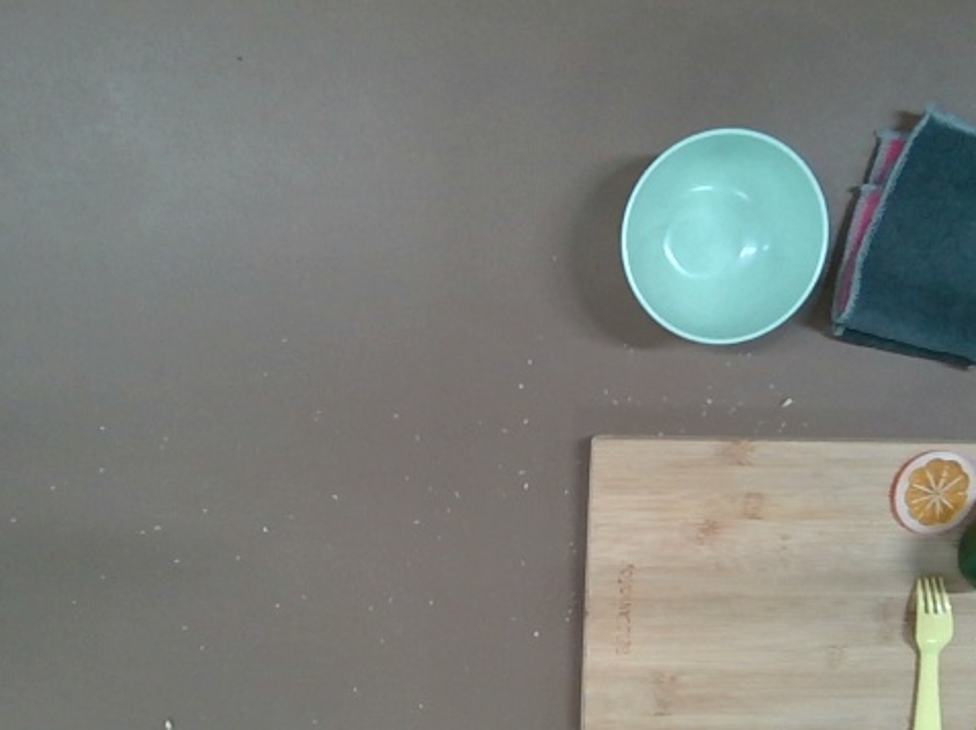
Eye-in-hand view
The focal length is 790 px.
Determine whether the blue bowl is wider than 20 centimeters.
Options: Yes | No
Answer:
No
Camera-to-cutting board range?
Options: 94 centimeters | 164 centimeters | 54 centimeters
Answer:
54 centimeters
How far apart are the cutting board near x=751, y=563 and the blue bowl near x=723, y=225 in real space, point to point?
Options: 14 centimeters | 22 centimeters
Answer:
22 centimeters
